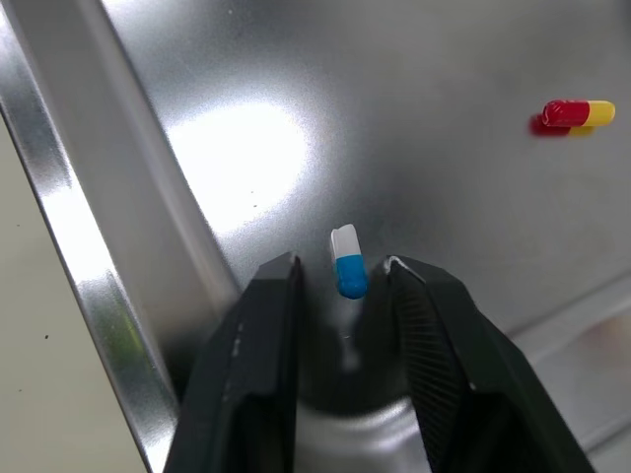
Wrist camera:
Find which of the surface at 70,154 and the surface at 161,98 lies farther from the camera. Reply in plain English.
The more distant is the surface at 161,98.

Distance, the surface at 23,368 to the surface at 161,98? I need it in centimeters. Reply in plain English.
The distance is about 8.3 centimetres.

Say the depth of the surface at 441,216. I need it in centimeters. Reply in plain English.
Approximately 11.1 centimetres.

